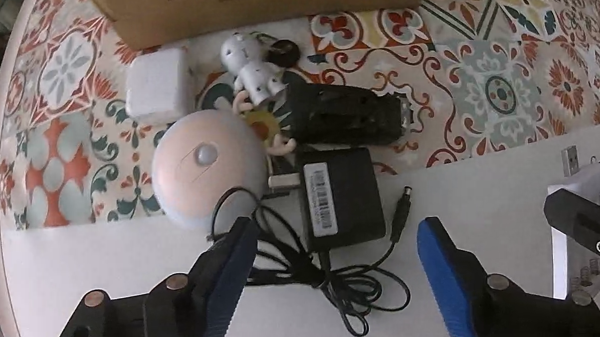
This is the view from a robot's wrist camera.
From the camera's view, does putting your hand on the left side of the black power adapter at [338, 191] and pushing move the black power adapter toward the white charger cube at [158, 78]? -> no
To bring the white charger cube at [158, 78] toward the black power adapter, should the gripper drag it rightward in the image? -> yes
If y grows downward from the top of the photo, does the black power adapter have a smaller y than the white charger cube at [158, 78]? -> no
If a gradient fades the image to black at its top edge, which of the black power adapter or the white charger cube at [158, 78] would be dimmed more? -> the white charger cube
